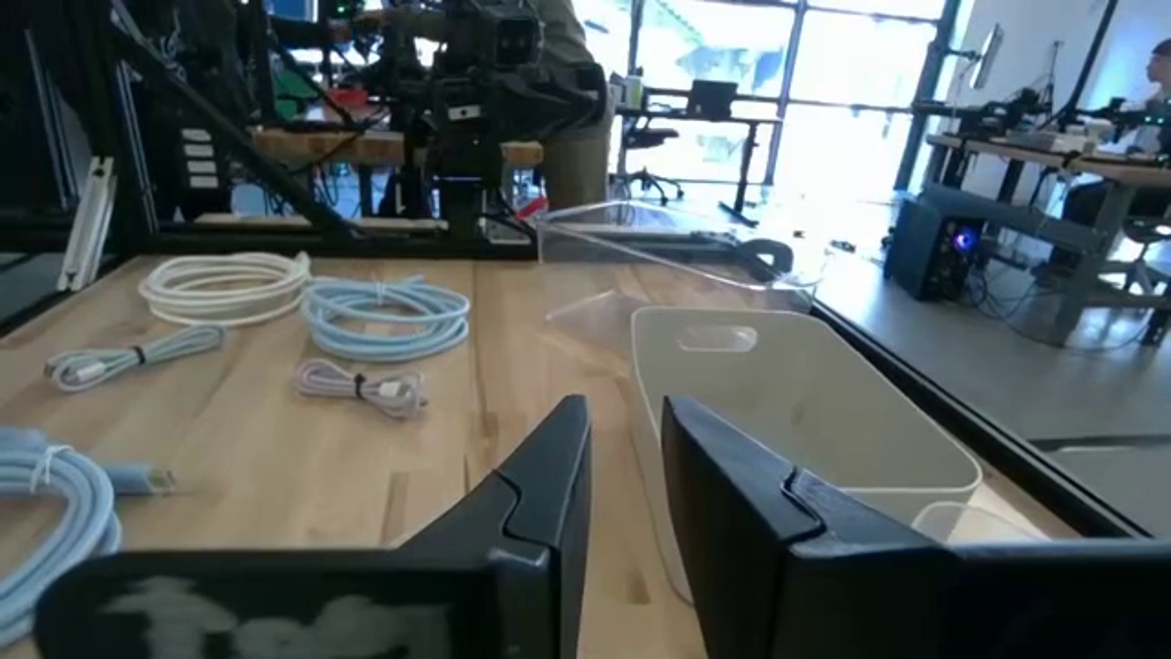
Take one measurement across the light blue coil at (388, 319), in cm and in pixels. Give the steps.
Physical span ≈ 12.6 cm
Edge pixels: (308, 321), (465, 318)
Apparent span = sqrt((465 - 308)^2 + (321 - 318)^2) = 157 px
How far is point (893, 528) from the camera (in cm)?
6.3
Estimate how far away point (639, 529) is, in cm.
32.7
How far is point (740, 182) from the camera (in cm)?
426.2
